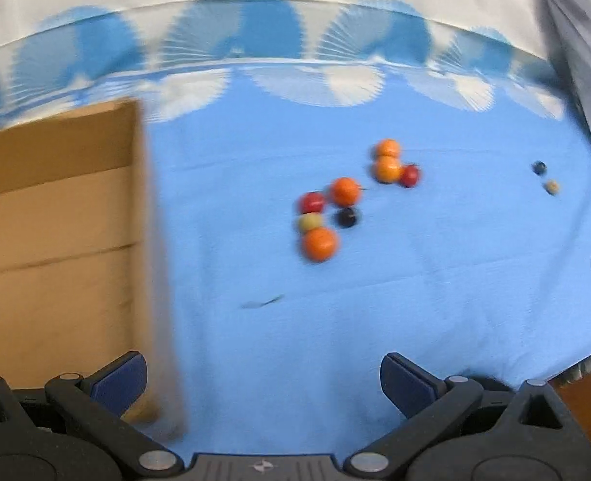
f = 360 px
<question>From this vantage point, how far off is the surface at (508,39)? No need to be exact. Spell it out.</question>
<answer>sixty-nine centimetres</answer>
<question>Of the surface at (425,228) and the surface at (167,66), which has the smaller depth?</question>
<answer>the surface at (425,228)</answer>
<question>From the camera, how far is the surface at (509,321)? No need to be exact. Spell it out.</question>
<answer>thirty-nine centimetres</answer>
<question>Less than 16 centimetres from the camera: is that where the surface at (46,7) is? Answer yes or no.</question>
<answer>no</answer>
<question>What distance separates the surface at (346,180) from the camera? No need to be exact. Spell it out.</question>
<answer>forty-four centimetres</answer>
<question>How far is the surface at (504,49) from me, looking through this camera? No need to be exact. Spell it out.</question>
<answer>seventy-one centimetres</answer>
